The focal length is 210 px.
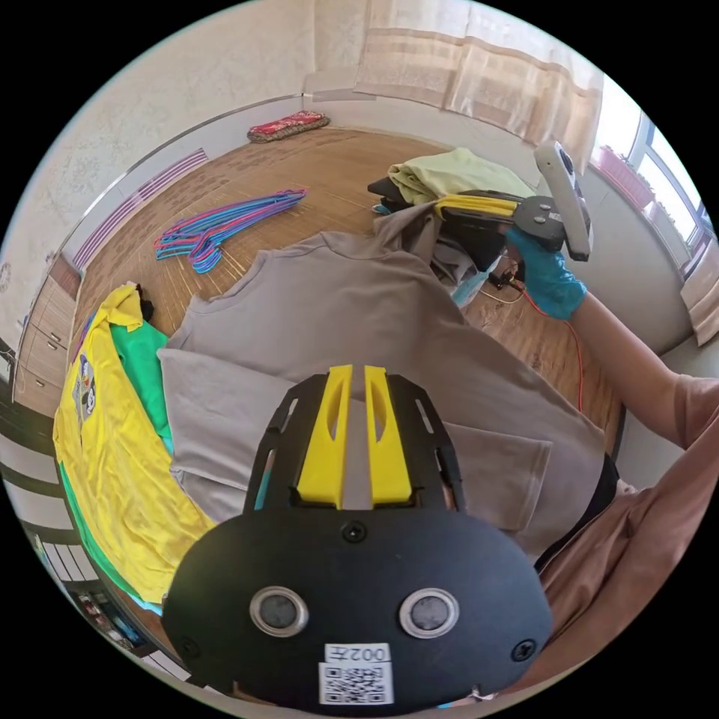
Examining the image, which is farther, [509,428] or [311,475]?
[509,428]

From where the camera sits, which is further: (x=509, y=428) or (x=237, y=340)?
(x=237, y=340)

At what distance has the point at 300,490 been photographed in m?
0.061

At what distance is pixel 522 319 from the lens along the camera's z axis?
1.016 metres

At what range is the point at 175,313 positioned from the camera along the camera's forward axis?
13.83 inches

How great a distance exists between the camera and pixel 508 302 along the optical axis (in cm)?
105.2

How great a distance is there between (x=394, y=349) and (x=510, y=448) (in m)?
0.196

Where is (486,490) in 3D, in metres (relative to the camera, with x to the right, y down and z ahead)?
(0.140, 0.140, 0.190)

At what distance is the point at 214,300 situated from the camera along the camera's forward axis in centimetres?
33.5

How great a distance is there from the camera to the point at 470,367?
259mm

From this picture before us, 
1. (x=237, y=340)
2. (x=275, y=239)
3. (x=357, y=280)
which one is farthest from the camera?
(x=275, y=239)

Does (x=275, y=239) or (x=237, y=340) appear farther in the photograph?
(x=275, y=239)

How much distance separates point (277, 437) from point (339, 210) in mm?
596

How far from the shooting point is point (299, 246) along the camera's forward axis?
1.289 ft

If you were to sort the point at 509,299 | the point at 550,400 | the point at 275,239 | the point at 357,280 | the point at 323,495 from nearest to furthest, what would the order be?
the point at 323,495
the point at 550,400
the point at 357,280
the point at 275,239
the point at 509,299

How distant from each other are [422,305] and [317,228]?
333 millimetres

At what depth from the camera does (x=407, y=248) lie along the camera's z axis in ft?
1.252

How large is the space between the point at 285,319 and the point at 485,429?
327 millimetres

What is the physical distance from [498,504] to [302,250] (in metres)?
0.529

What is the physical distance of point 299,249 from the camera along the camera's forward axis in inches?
15.42

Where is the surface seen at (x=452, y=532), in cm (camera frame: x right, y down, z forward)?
(2.5, 4.5, 4.4)

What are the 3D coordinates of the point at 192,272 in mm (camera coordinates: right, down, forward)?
(-428, -234, 398)

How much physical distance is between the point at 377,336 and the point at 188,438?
0.306 m
